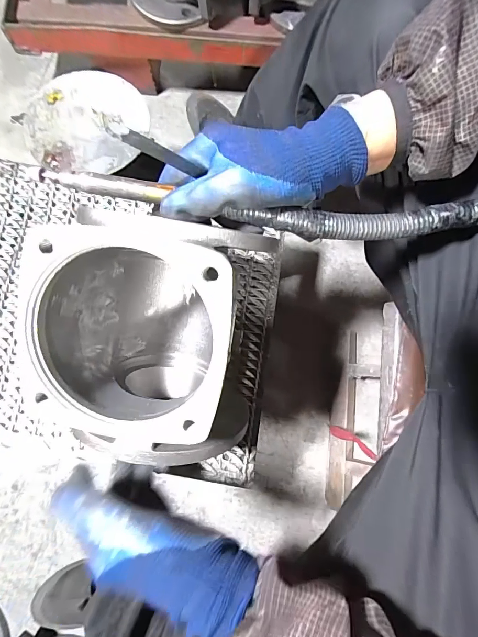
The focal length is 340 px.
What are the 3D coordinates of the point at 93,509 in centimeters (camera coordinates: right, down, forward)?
(-9.9, 13.1, 23.6)

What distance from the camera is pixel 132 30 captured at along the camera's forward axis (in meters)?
0.629

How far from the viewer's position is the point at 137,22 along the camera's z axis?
2.107 ft

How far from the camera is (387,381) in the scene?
436 mm

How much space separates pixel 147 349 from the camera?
397 mm

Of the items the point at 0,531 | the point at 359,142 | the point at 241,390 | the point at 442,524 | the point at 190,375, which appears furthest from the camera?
the point at 0,531

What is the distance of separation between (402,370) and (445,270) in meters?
0.151

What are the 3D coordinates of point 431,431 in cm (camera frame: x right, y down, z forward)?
(17.4, 10.2, 30.9)

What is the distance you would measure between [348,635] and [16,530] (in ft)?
2.045

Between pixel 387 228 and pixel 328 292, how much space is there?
429mm

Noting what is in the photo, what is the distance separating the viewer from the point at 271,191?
24.0cm

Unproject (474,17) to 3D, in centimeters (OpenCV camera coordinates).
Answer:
(15.0, -19.1, 22.0)

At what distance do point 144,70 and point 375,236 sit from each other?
65.9cm

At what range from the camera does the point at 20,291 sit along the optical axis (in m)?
0.473

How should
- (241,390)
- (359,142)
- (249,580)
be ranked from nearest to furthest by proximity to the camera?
(249,580), (359,142), (241,390)

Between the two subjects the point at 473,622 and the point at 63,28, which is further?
the point at 63,28

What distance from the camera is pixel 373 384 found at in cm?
64.5

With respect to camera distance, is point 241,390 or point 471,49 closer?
point 471,49

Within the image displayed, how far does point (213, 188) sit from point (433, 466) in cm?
29.2

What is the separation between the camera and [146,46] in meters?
0.635

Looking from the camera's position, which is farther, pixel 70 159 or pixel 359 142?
pixel 70 159

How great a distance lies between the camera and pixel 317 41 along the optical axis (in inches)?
12.23

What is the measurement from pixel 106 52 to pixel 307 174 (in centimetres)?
63.6
